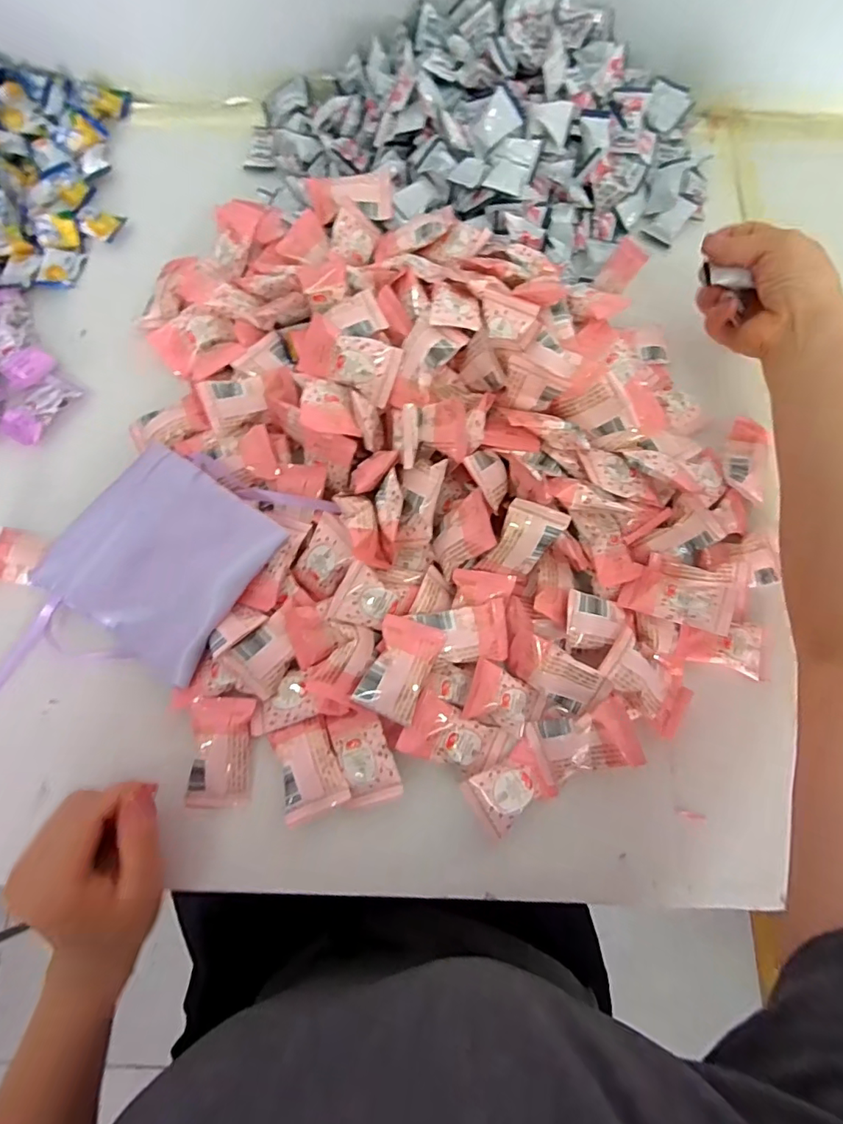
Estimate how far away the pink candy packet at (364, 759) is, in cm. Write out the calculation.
Edge pixels: (350, 714), (380, 802)
Physical size ≈ 6.1 cm
Size in the image = sqrt((380 - 350)^2 + (802 - 714)^2) = 93 px
Focal length ≈ 520 px
Distance from the camera = focal length * physical size / size in the image = 520 * 6.1 / 93 = 34.1 cm
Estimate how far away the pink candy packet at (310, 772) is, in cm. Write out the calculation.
Edge pixels: (289, 726), (321, 814)
Physical size ≈ 6.1 cm
Size in the image = sqrt((321 - 289)^2 + (814 - 726)^2) = 94 px
Distance from the camera = focal length * physical size / size in the image = 520 * 6.1 / 94 = 33.7 cm
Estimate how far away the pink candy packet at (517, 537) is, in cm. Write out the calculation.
Edge pixels: (543, 505), (506, 574)
Physical size ≈ 5.1 cm
Size in the image = sqrt((543 - 506)^2 + (574 - 505)^2) = 78 px
Distance from the camera = focal length * physical size / size in the image = 520 * 5.1 / 78 = 34.0 cm
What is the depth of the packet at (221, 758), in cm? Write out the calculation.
Edge pixels: (223, 696), (219, 807)
Physical size ≈ 7.3 cm
Size in the image = sqrt((223 - 219)^2 + (807 - 696)^2) = 111 px
Distance from the camera = focal length * physical size / size in the image = 520 * 7.3 / 111 = 34.2 cm
